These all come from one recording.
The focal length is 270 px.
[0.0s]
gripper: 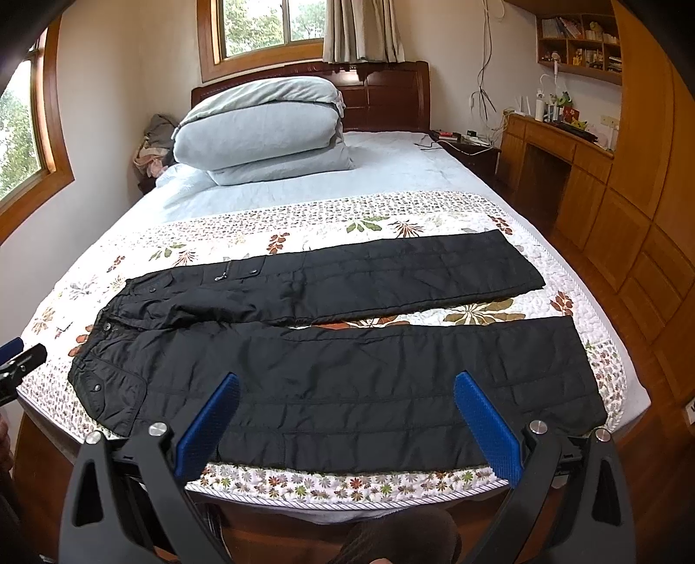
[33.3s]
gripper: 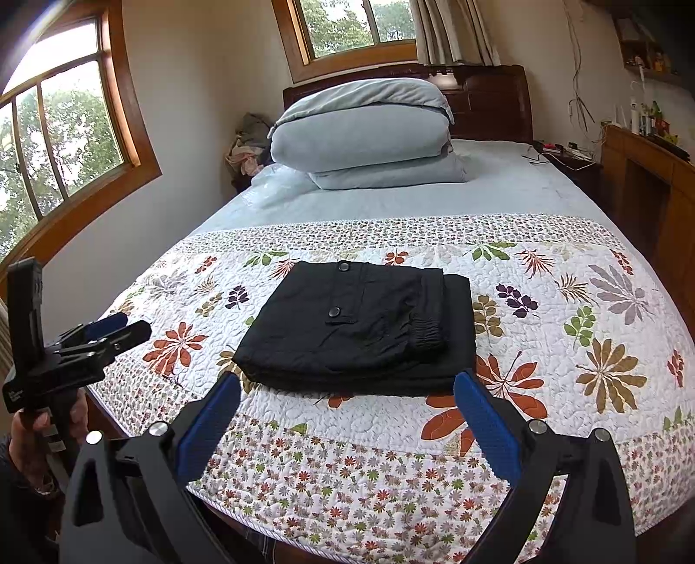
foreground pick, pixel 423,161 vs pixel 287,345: pixel 287,345
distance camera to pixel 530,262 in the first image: 48.8 centimetres
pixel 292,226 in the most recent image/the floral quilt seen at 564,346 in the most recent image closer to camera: the floral quilt seen at 564,346 in the most recent image
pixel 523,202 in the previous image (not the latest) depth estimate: 173.7 centimetres
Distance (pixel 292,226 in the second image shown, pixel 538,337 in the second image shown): 79.1 centimetres
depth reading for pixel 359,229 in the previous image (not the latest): 63.8 centimetres
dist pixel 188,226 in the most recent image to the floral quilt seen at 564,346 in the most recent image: 217.1 centimetres
